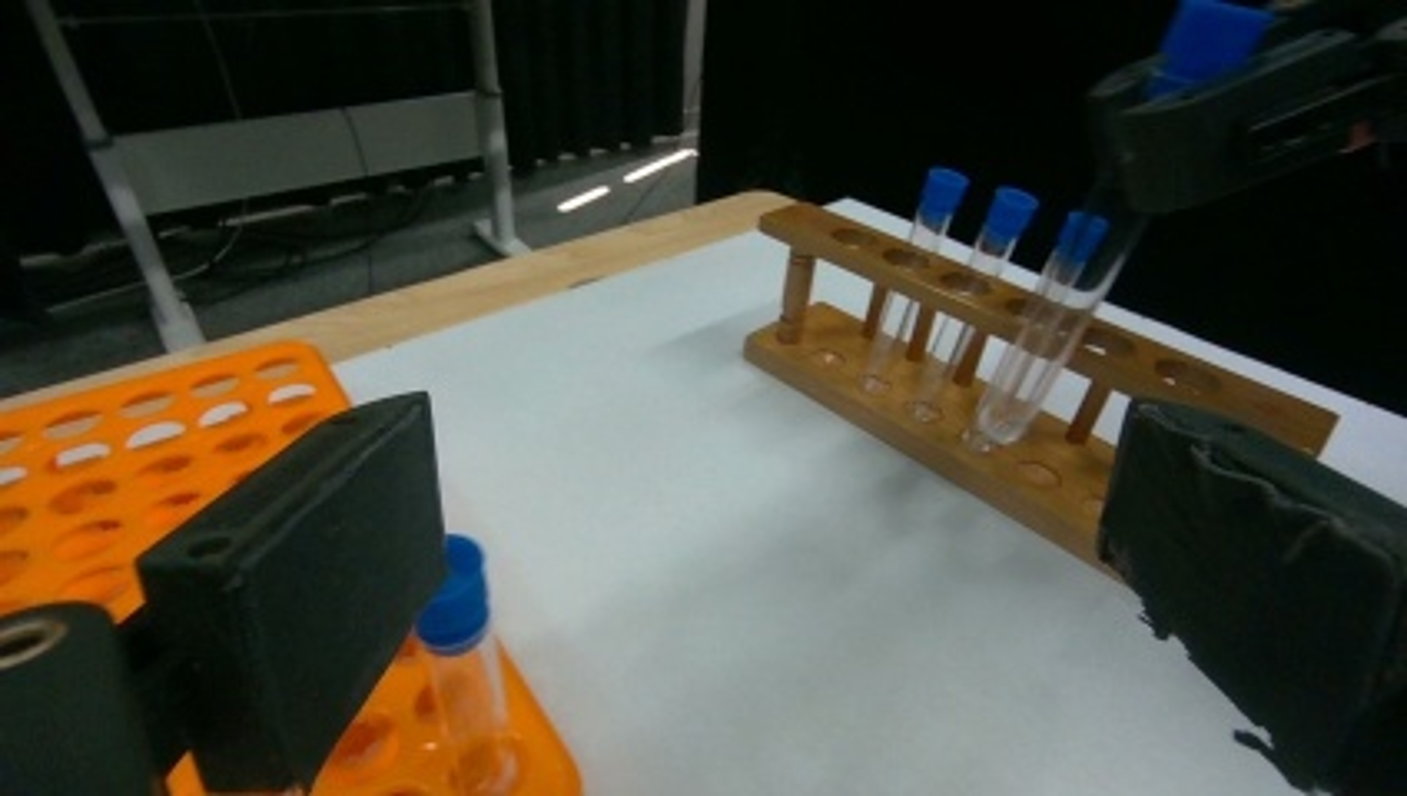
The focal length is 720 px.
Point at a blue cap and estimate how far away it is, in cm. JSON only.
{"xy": [452, 621], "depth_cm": 13.2}
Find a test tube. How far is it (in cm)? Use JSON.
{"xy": [944, 187], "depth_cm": 29.9}
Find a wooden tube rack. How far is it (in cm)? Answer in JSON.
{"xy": [1043, 475], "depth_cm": 32.1}
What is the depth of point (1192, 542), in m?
0.075
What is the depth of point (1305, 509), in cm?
6.3
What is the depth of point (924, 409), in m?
0.355
